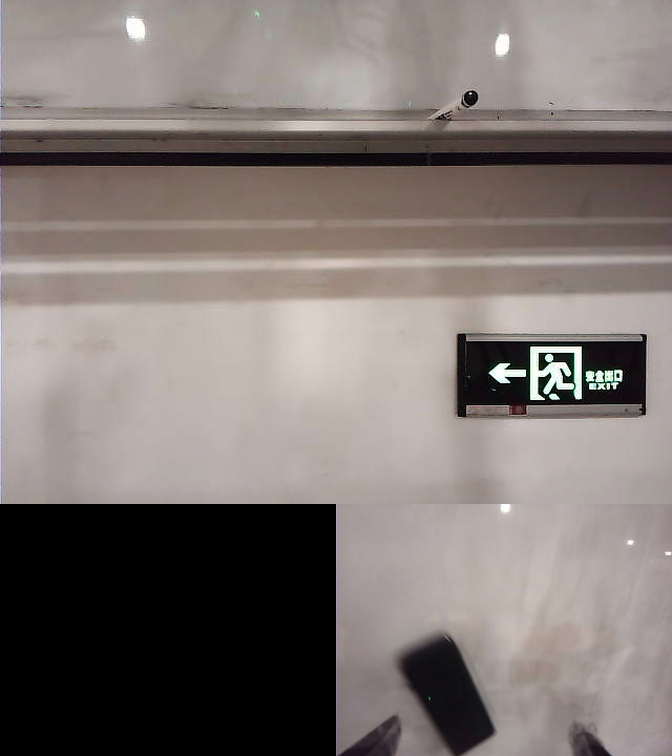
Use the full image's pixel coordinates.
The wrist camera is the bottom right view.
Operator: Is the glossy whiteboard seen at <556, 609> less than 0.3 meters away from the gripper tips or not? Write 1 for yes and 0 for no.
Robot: 1
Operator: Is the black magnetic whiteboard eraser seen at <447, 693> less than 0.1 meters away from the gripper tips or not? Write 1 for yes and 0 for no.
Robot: 0
